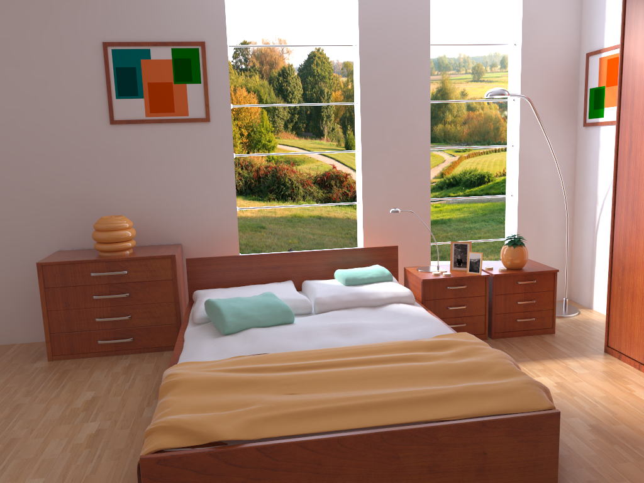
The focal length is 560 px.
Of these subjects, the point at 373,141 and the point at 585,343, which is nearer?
the point at 585,343

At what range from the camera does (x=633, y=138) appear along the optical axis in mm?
2944

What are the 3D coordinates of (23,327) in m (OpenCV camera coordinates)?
(-2.02, 0.58, 3.77)

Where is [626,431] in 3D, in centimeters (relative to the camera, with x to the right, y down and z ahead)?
(130, 81, 238)

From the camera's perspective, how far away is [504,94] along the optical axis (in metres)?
3.59

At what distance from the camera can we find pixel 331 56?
19.2ft

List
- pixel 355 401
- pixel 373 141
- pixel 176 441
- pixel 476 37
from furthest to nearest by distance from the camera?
pixel 476 37 → pixel 373 141 → pixel 355 401 → pixel 176 441

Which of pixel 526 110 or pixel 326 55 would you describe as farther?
pixel 326 55

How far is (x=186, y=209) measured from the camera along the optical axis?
3.82 meters

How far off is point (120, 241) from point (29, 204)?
73 cm

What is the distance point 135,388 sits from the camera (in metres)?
2.99

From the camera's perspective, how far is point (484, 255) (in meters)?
6.11

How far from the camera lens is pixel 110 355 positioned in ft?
11.4

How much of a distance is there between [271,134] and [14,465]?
4.20m

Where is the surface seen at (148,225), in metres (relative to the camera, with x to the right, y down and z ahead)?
(-1.18, -0.11, 3.80)

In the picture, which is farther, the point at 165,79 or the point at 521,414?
the point at 165,79

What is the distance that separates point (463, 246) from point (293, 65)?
3.14 m

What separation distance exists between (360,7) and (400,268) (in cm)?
185

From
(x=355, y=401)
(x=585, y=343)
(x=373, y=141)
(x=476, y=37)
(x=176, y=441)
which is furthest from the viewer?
(x=476, y=37)

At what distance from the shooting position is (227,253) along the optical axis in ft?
12.8

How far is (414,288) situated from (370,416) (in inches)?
67.3

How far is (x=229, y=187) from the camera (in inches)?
151

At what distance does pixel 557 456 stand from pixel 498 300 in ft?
5.31
